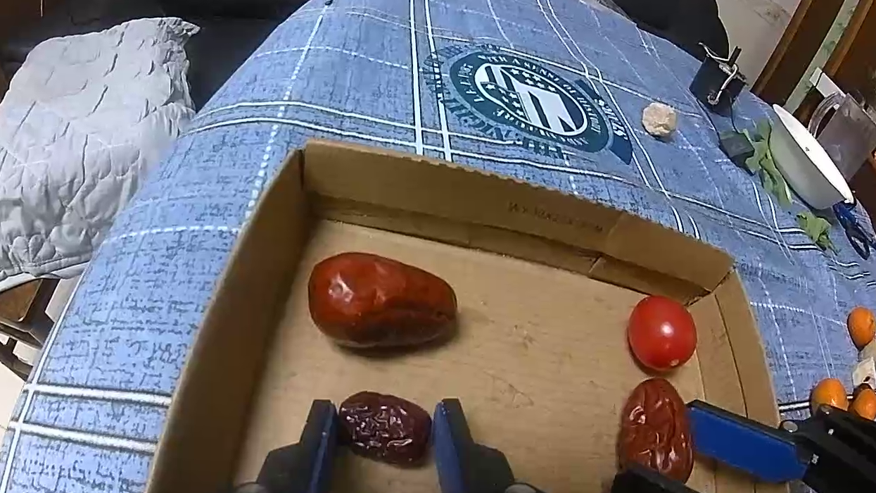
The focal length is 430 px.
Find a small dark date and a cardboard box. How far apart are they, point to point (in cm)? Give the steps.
Small dark date: pixel (385, 426), depth ≈ 11.4 cm
Cardboard box: pixel (221, 308), depth ≈ 10.7 cm
Offset across the image ≈ 5.3 cm
Depth offset = 11.4 - 10.7 = 0.7 cm
Straight-line distance = √(offset across the image² + depth offset²) = √(5.3² + 0.7²) = 5.3 cm
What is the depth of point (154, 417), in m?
0.112
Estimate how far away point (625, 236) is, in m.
0.154
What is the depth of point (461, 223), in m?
0.162
